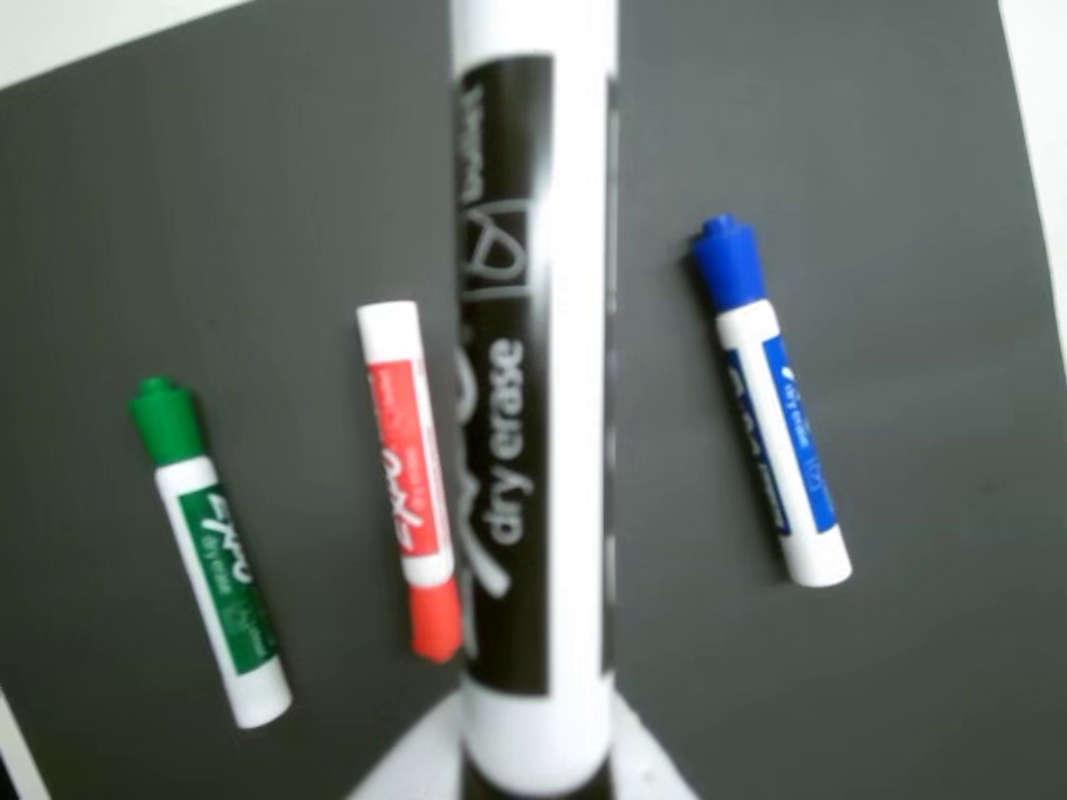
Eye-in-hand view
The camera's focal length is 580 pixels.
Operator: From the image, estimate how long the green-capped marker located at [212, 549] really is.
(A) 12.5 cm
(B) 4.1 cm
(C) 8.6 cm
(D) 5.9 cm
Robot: A
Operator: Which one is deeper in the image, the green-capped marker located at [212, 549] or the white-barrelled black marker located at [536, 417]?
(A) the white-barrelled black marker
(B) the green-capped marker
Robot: B
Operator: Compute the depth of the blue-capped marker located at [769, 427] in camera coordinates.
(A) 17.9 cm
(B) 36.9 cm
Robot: A
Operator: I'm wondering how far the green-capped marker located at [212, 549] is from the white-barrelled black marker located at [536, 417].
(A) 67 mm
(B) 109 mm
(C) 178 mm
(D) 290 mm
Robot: C
